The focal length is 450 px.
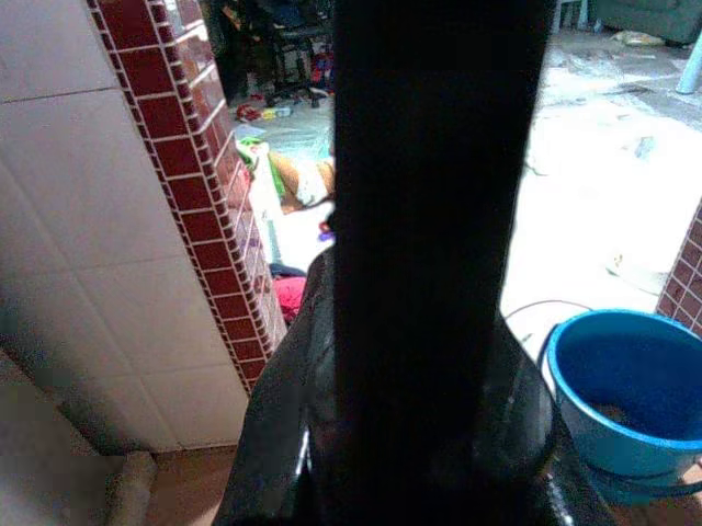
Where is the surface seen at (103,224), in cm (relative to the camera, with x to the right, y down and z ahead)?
(-34.8, -5.0, 61.8)

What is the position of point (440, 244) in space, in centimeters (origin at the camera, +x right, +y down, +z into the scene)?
(1.0, -0.2, 5.4)

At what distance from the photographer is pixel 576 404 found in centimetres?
68.0

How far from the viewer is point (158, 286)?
68.3 cm

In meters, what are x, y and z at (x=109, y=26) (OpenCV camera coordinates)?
(-0.263, -0.250, 0.477)

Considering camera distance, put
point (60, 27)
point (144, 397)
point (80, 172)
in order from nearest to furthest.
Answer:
point (60, 27) < point (80, 172) < point (144, 397)

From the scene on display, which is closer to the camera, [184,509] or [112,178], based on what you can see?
[112,178]

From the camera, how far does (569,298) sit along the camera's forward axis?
3.853 ft

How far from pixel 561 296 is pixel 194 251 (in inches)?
37.75

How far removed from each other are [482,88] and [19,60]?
62.7 cm

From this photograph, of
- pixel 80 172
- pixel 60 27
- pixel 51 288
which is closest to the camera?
pixel 60 27

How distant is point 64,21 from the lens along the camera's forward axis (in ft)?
1.56

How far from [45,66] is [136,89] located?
9.9cm

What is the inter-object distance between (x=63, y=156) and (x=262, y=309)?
35.9cm

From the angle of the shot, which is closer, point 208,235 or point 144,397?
point 208,235

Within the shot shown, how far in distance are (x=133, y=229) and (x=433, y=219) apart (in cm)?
65.4

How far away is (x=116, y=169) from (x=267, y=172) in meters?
0.64

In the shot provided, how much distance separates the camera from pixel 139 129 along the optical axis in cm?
54.1

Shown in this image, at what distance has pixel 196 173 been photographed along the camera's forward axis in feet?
1.88

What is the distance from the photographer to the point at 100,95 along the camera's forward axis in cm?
52.0

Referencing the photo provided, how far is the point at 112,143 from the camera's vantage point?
0.55m

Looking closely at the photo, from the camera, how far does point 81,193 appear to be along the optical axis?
0.59m

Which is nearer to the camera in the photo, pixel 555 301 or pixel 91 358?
pixel 91 358
